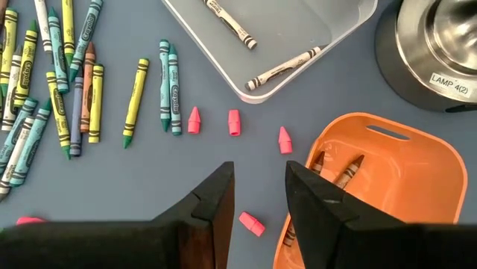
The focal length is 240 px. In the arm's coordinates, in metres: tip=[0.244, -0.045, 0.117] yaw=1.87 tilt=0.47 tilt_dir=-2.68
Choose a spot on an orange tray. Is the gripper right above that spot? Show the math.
Orange tray: at (410, 179)
Where the gripper would land: (260, 166)
Offset right in the picture ≈ 0.131 m
Offset up in the picture ≈ -0.010 m
Picture right, in the arm's axes = (cos(yaw), sin(yaw)) = (cos(1.87), sin(1.87)) = (-0.295, 0.956)
Picture up, in the arm's axes = (-sin(yaw), cos(yaw)) = (-0.956, -0.295)
Move = offset right × picture right + offset up × picture up = 0.131 × (-0.295, 0.956) + (-0.010) × (-0.956, -0.295) = (-0.029, 0.128) m
New position = tip + move = (0.244, -0.045) + (-0.029, 0.128) = (0.215, 0.083) m
Length of the move = √((-0.029)² + 0.128²) = 0.131 m
Lined up (within 0.02 m)? 0.131 ≥ 0.02, so no
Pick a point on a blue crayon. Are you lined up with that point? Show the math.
Blue crayon: at (176, 124)
Where the gripper would land: (260, 166)
Offset right in the picture ≈ -0.080 m
Offset up in the picture ≈ 0.039 m
Picture right, in the arm's axes = (cos(yaw), sin(yaw)) = (cos(1.87), sin(1.87)) = (-0.295, 0.956)
Picture up, in the arm's axes = (-sin(yaw), cos(yaw)) = (-0.956, -0.295)
Move = offset right × picture right + offset up × picture up = -0.080 × (-0.295, 0.956) + 0.039 × (-0.956, -0.295) = (-0.014, -0.088) m
New position = tip + move = (0.244, -0.045) + (-0.014, -0.088) = (0.230, -0.133) m
Length of the move = √((-0.014)² + (-0.088)²) = 0.089 m
Lined up (within 0.02 m)? 0.089 ≥ 0.02, so no
